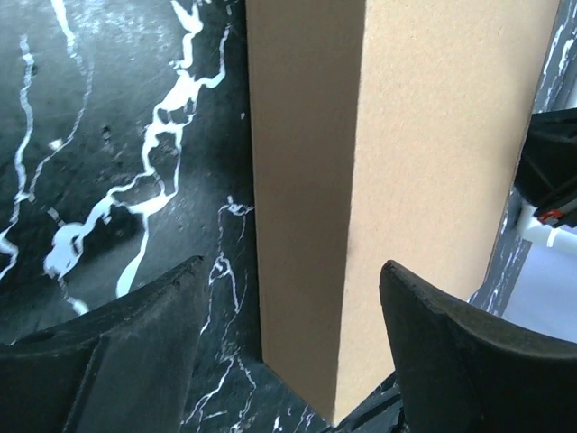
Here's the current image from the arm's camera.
The distance between the lens and the spot at [359, 260] is 163mm.
The spot at [250, 97] has a depth from the camera of 172mm.
The Euclidean distance from the spot at [107, 327] to the spot at [576, 156] measures 291mm.
From where the picture was taken, the spot at [107, 327] is about 82mm away.
